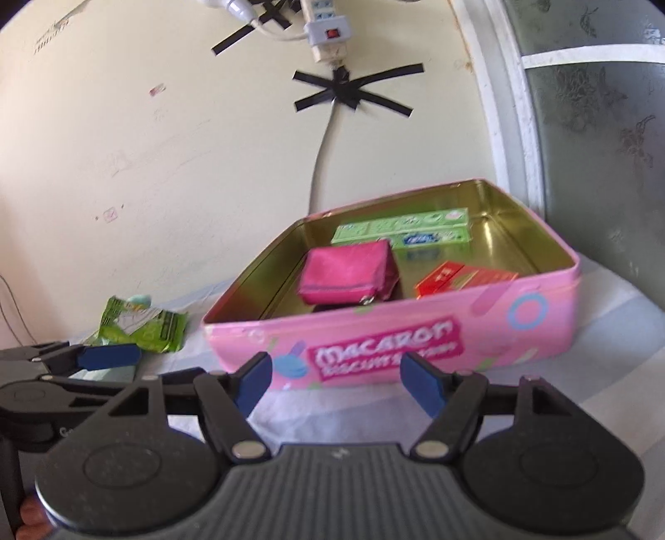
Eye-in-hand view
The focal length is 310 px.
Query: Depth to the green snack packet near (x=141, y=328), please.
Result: That's 350 millimetres.
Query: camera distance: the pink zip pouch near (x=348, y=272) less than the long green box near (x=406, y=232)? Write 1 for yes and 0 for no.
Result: 1
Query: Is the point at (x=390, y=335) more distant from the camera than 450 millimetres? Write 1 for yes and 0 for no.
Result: 0
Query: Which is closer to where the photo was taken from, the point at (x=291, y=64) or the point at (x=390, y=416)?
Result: I'd say the point at (x=390, y=416).
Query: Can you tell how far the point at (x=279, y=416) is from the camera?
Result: Roughly 223 millimetres from the viewpoint.
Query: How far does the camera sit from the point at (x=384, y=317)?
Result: 189 millimetres.
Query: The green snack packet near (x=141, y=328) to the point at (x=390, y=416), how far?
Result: I'd say 340 millimetres.
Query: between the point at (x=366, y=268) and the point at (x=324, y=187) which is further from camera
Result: It would be the point at (x=324, y=187).
